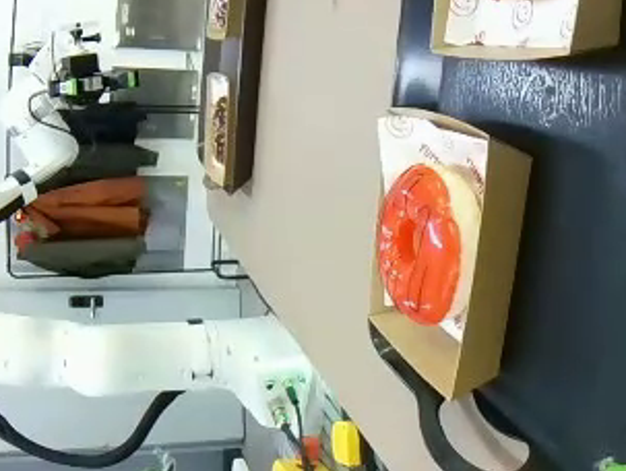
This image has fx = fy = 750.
Tell me how far it is between the surface at <211, 348> and the surface at <98, 240>. Report lengths in inches. 126.6 in
Tell me how far it is between the surface at <201, 238> and the surface at <352, 44>. Report lengths in inches. 159.7 in
Tell me how far it is between the surface at <622, 52> and the surface at <269, 230>. Report lengths in inches. 24.2 in
What's the range from the camera to the surface at <622, 52> in inches? 12.1 in
Work out how far the surface at <269, 230> is from the camera's viewpoint. Report lengths in inches. 35.0 in
How far is the surface at <211, 348> from me, looking through this camera in inches? 45.2 in
Need depth of the surface at <201, 238> from the camera. Report lengths in inches. 182.1 in
Work out how far the surface at <98, 240> is from the camera's viewpoint. Report lengths in inches. 164.4 in
